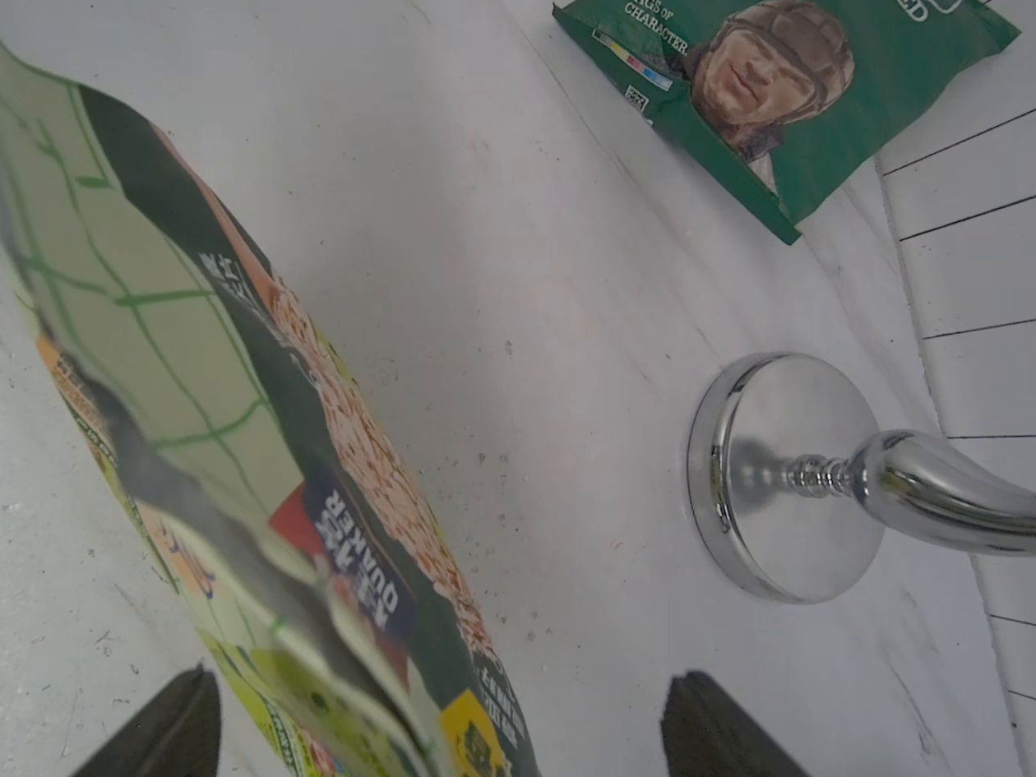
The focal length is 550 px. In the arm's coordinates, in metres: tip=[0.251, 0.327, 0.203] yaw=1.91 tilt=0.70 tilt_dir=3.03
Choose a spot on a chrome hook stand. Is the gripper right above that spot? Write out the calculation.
Chrome hook stand: pixel (792, 511)
Where the gripper would land: (318, 557)
Error right in the image ≈ 0.287 m
Error up in the image ≈ 0.017 m
Image right, in the arm's axes = (cos(yaw), sin(yaw)) = (cos(1.91), sin(1.91)) = (-0.333, 0.943)
Image up, in the arm's axes = (-sin(yaw), cos(yaw)) = (-0.943, -0.333)
Move = error right × image right + error up × image up = 0.287 × (-0.333, 0.943) + 0.017 × (-0.943, -0.333) = (-0.112, 0.265) m
Target = tip + move = (0.251, 0.327) + (-0.112, 0.265) = (0.139, 0.592) m
Length of the move = √((-0.112)² + 0.265²) = 0.288 m
Lined up (within 0.02 m)? 0.288 ≥ 0.02, so no
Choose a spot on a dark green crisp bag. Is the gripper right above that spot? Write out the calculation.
Dark green crisp bag: pixel (787, 34)
Where the gripper would land: (318, 557)
Error right in the image ≈ 0.251 m
Error up in the image ≈ 0.277 m
Image right, in the arm's axes = (cos(yaw), sin(yaw)) = (cos(1.91), sin(1.91)) = (-0.333, 0.943)
Image up, in the arm's axes = (-sin(yaw), cos(yaw)) = (-0.943, -0.333)
Move = error right × image right + error up × image up = 0.251 × (-0.333, 0.943) + 0.277 × (-0.943, -0.333) = (-0.345, 0.144) m
Target = tip + move = (0.251, 0.327) + (-0.345, 0.144) = (-0.094, 0.471) m
Length of the move = √((-0.345)² + 0.144²) = 0.374 m
Lined up (within 0.02 m)? 0.374 ≥ 0.02, so no
